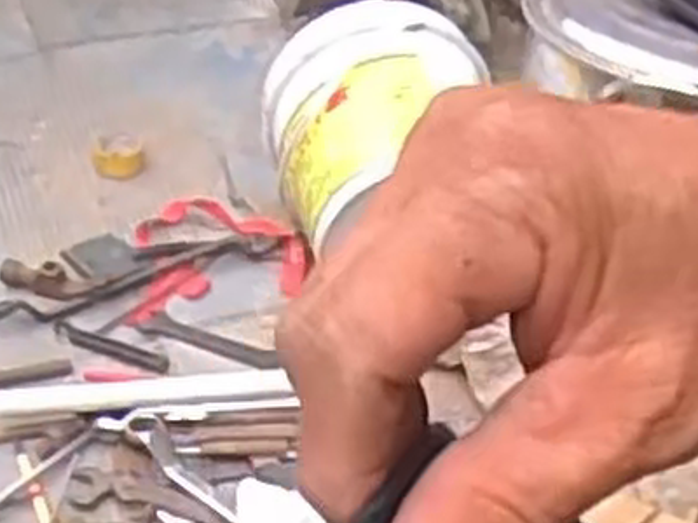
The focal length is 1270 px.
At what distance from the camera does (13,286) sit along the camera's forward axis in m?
1.050

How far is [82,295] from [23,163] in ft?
0.710

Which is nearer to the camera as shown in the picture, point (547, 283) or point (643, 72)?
point (547, 283)

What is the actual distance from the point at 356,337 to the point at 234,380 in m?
0.764

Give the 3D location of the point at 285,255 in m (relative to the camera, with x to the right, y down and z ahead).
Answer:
(-0.056, -0.006, 1.108)

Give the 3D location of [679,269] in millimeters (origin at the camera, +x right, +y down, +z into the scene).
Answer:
(54, 1, 213)

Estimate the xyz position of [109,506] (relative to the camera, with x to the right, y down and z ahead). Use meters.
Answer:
(-0.169, 0.172, 0.891)

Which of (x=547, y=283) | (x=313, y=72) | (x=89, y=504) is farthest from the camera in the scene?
(x=313, y=72)

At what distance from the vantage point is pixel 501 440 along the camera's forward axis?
215mm

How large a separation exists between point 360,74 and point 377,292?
82.7 cm

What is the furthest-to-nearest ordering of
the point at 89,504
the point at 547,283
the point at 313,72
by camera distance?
1. the point at 313,72
2. the point at 89,504
3. the point at 547,283

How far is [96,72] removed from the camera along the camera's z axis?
1345 mm

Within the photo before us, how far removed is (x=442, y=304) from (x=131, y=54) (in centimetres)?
122.3

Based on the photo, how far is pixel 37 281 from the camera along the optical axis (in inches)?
41.40

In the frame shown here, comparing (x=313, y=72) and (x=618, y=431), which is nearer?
(x=618, y=431)

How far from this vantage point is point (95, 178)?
3.916 feet

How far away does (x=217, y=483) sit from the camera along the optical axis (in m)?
0.920

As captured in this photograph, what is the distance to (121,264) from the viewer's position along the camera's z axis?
110.9 centimetres

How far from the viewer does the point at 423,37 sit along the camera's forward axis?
3.488ft

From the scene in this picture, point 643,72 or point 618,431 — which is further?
point 643,72

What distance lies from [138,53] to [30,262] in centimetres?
37.6

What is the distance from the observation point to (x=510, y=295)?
209 millimetres

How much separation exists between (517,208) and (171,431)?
75.8cm
